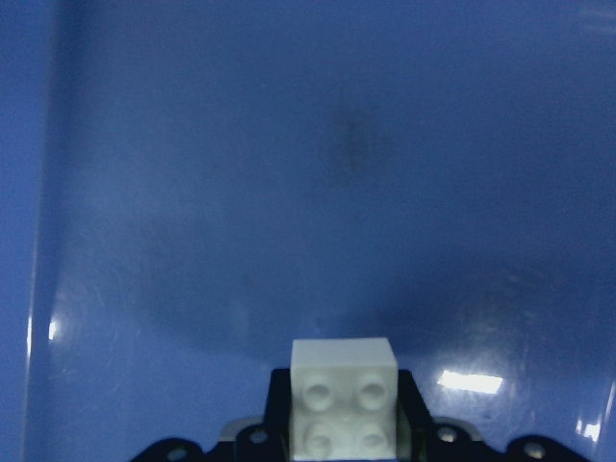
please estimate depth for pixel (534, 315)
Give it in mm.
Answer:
156 millimeters
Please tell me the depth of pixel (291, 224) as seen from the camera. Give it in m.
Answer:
0.156 meters
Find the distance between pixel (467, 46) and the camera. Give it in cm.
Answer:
14.7 centimeters
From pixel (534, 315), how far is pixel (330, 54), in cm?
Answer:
11.4 centimeters
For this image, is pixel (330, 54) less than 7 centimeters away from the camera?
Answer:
nope
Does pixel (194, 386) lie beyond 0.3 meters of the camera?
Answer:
nope
